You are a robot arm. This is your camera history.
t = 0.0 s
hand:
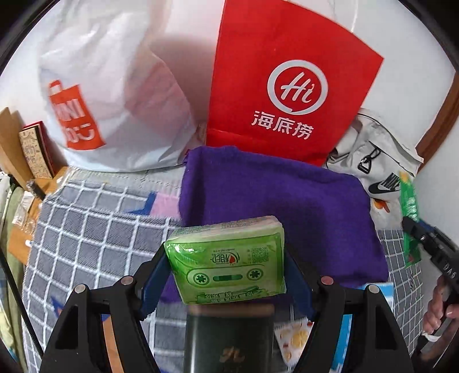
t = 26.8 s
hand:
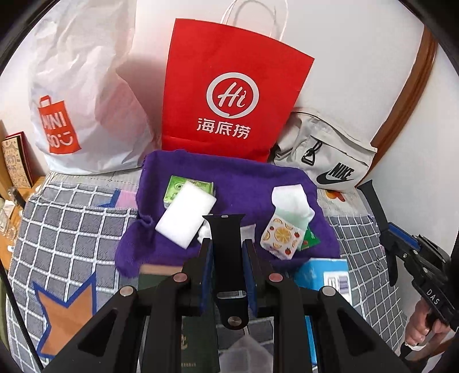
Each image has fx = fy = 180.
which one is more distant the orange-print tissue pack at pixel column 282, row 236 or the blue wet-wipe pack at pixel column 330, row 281 The orange-print tissue pack lies farther out.
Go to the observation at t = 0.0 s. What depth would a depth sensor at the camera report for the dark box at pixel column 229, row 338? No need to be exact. Roughly 11 cm from the viewpoint.
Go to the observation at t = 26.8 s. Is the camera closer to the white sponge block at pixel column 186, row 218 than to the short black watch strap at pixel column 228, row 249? No
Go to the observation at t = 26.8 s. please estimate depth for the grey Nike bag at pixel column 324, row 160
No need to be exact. I'd say 36 cm.
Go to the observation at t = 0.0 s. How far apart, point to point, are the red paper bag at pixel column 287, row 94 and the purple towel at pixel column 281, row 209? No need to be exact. Approximately 17 cm.
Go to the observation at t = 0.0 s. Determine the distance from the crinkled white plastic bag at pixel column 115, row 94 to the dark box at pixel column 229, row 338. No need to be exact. ~24 cm
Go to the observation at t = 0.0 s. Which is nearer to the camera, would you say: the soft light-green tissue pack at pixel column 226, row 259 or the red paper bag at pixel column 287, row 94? The soft light-green tissue pack is in front.
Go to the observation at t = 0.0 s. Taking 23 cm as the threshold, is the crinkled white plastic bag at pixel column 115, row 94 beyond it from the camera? No
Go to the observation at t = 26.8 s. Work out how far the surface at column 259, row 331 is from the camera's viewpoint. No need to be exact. Its depth is about 19 cm.
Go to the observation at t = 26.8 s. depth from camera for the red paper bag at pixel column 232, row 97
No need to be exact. Around 25 cm.
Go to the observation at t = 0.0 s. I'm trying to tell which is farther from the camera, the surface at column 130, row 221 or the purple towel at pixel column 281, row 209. The purple towel at pixel column 281, row 209 is the farther one.
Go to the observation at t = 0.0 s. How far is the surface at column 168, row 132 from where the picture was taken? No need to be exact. 22 cm or so.
